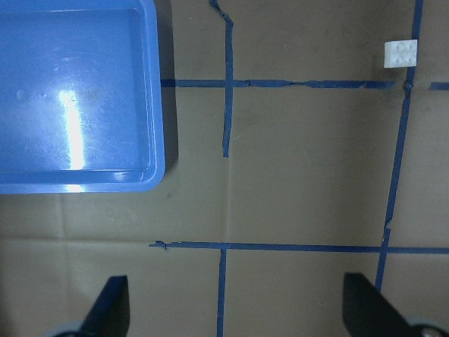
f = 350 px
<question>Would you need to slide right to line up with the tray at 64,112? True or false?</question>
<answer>False</answer>
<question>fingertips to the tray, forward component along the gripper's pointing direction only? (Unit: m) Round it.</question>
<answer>0.34 m</answer>
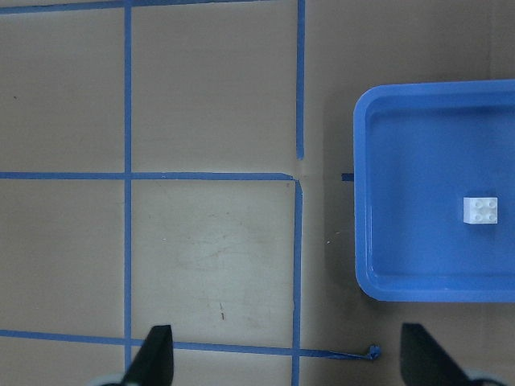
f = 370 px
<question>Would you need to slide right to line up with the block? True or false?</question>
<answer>True</answer>
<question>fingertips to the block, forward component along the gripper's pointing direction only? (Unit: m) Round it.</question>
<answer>0.30 m</answer>
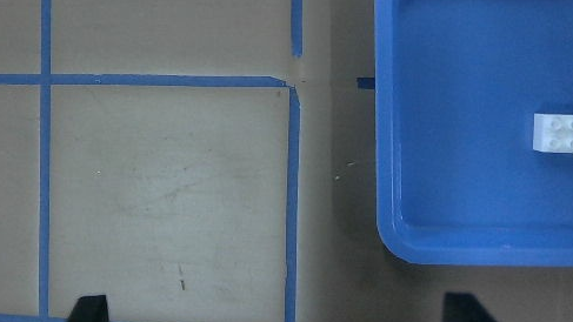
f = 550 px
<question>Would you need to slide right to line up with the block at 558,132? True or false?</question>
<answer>True</answer>
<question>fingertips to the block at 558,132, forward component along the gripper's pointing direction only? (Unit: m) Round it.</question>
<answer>0.30 m</answer>
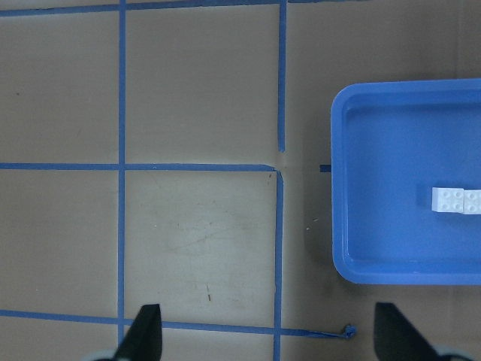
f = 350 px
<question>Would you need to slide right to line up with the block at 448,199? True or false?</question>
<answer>True</answer>
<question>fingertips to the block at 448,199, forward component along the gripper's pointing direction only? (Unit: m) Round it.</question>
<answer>0.30 m</answer>
